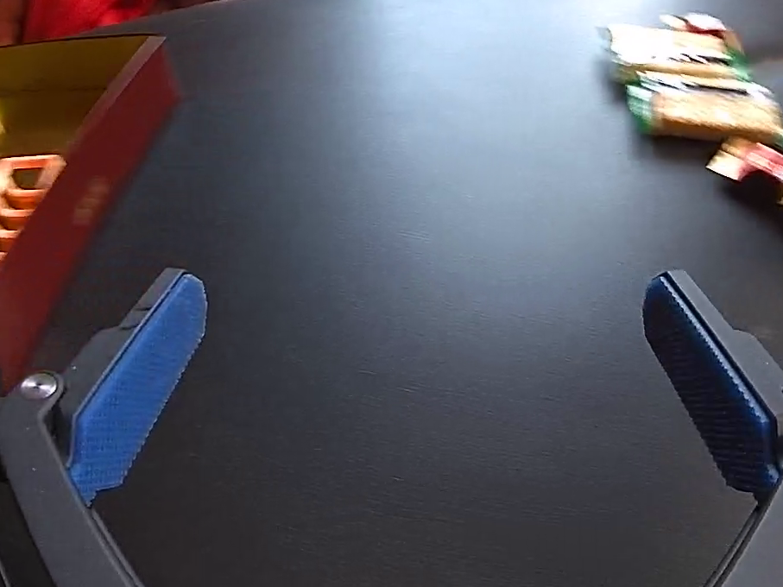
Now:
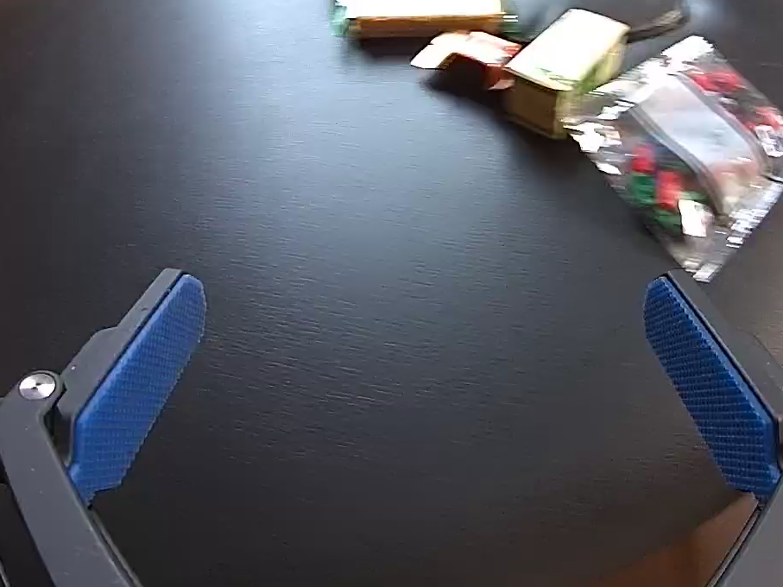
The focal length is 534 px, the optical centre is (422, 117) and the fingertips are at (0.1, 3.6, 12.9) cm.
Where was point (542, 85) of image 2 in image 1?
out of view
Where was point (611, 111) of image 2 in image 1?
out of view
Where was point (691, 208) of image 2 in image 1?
out of view
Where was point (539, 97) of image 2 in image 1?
out of view
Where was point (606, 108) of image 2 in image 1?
out of view
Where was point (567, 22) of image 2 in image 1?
out of view
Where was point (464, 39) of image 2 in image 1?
[749, 149]
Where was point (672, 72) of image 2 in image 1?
out of view
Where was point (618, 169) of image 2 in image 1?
out of view
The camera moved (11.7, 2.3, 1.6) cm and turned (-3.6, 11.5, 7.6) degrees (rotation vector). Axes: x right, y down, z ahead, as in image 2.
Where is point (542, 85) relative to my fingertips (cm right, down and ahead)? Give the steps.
Same point in image 1: out of view, so can't triangulate
Depth ≈ 23.6 cm
Right of the camera = (x - centre x) · depth / focal length = (542 - 422) · 23.6 / 534 = 5.3 cm
Down from the camera = (y - centre y) · depth / focal length = (85 - 117) · 23.6 / 534 = -1.4 cm
Offset = (right, down, depth) - fingertips = (5.3, -1.4, 23.6) - (0.1, 3.6, 12.9) = (5.2, -5.0, 10.7) cm
Is that point where the fingertips would close? no
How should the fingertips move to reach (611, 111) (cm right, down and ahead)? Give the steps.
Same point in image 1: out of view, so can't triangulate
Depth ≈ 23.6 cm
Right of the camera ≈ 8.8 cm
Down from the camera ≈ -0.3 cm
Offset = (right, down, depth) - fingertips = (8.8, -0.3, 23.6) - (0.1, 3.6, 12.9) = (8.7, -3.9, 10.7) cm
Is that point where the fingertips would close? no
